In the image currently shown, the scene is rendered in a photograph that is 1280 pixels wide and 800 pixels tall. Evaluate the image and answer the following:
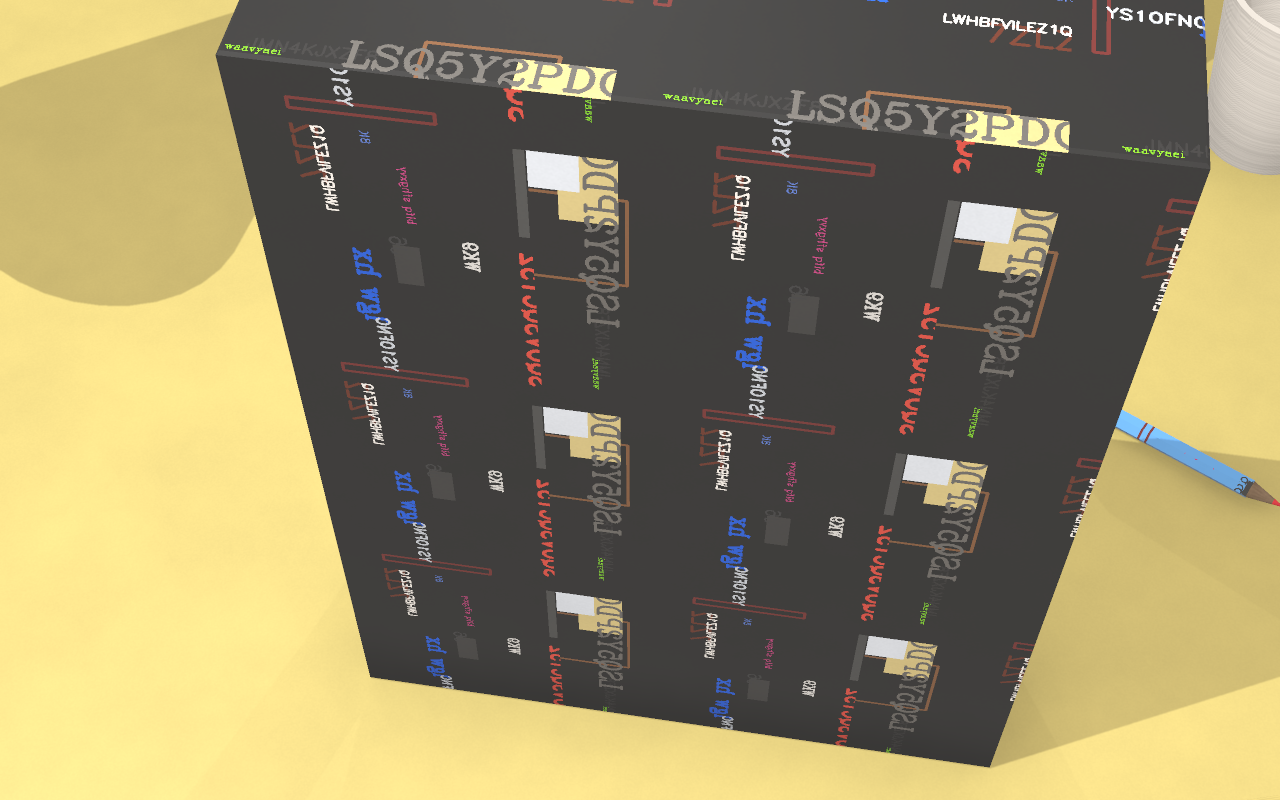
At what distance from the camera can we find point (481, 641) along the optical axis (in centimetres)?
59.3

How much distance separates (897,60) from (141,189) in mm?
457

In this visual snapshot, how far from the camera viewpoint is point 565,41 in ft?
1.30

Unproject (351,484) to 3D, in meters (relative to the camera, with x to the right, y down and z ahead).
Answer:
(-0.084, 0.025, 0.528)

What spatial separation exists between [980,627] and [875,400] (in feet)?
0.37

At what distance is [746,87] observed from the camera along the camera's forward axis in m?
0.39

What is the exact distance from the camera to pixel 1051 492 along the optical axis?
476 millimetres

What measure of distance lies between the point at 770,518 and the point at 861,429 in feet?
0.17

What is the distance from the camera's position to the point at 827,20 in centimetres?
40.1

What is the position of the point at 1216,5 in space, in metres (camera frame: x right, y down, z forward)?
(0.266, -0.182, 0.834)

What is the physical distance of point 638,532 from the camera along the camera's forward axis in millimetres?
524

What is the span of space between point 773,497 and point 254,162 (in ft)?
0.56

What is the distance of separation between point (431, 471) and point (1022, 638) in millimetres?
181

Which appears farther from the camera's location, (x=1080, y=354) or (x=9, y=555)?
(x=9, y=555)

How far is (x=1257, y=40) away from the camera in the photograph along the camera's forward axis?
713 mm

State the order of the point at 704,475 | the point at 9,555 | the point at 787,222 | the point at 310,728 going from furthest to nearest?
the point at 9,555
the point at 310,728
the point at 704,475
the point at 787,222

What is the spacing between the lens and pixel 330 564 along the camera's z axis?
2.149 feet

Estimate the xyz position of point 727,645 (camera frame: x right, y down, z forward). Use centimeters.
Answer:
(2.8, 7.7, 56.9)

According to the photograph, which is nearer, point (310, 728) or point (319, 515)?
point (310, 728)

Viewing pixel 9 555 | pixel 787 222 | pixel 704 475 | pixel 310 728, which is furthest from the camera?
pixel 9 555

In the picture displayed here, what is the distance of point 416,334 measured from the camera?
0.46 m

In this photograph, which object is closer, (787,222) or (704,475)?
(787,222)

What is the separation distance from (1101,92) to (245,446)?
0.40 m
